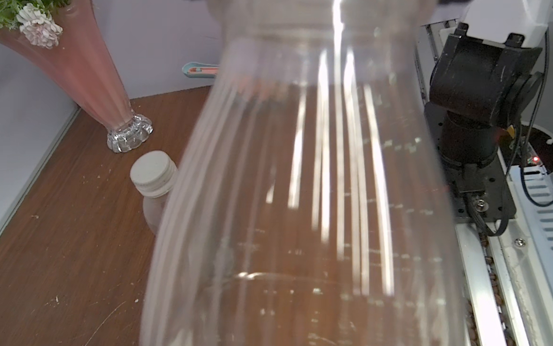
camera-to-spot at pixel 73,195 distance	56.6 centimeters.
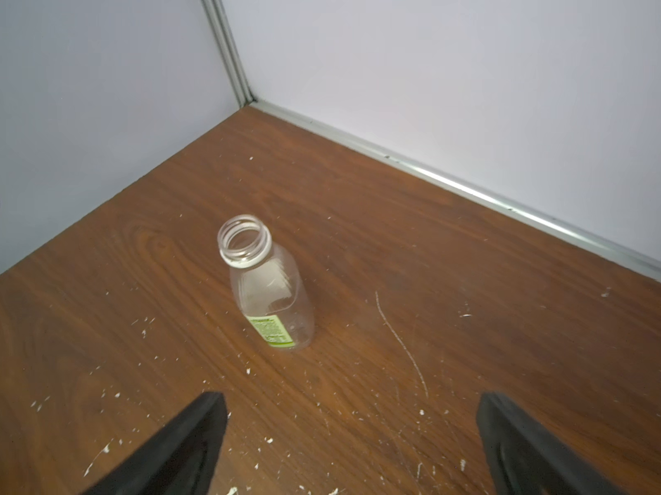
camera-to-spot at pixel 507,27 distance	31.4 centimeters.
